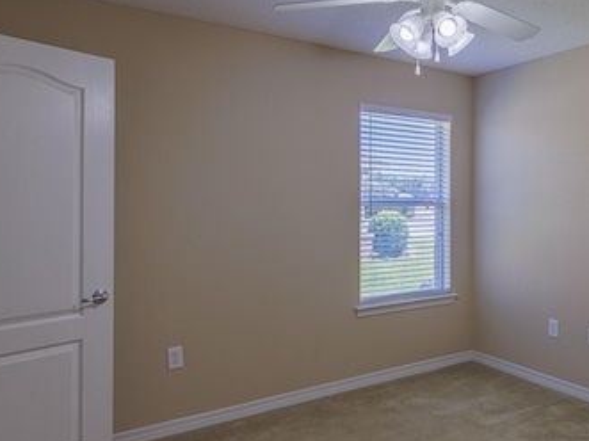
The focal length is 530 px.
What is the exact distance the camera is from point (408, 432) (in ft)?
9.90

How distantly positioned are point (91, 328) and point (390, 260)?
6.85 feet

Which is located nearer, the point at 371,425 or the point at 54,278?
the point at 54,278

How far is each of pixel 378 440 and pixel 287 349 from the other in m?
0.88

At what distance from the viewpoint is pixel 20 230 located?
2.50m

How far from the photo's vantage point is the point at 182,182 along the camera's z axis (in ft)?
10.7

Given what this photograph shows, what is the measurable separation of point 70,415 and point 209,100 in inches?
70.3

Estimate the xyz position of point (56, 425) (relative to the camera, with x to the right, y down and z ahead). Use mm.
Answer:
(-1007, 898, 2607)

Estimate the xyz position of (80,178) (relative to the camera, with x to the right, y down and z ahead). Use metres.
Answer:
(-0.94, -0.20, 2.64)

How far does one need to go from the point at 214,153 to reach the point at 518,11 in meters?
1.96

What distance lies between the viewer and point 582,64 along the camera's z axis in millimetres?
3245

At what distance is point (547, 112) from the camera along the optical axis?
3.52 meters

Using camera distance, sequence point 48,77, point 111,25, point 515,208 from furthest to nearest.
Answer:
point 515,208 → point 111,25 → point 48,77

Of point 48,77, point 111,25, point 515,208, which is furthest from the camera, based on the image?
point 515,208

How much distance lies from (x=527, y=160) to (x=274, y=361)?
91.0 inches

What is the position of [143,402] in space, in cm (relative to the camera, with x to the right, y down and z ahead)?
(-80, 101, 320)

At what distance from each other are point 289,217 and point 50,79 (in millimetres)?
1556

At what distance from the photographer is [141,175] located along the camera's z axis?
3.16 meters

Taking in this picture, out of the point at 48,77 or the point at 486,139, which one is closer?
the point at 48,77

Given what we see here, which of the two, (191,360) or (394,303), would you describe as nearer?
(191,360)

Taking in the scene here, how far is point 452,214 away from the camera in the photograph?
4.18m

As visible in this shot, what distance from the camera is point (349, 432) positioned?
3085mm

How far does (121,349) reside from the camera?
3.14 meters
